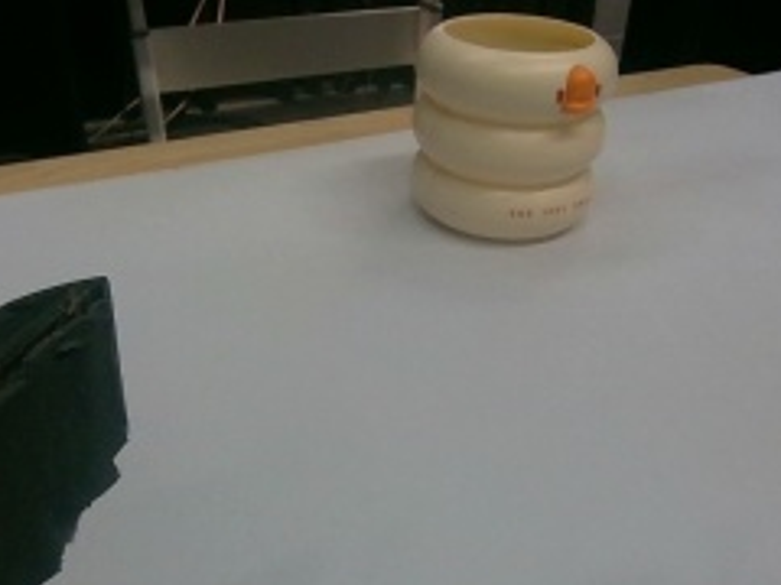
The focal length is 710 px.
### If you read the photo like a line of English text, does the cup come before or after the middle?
After

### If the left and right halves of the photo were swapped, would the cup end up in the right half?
No

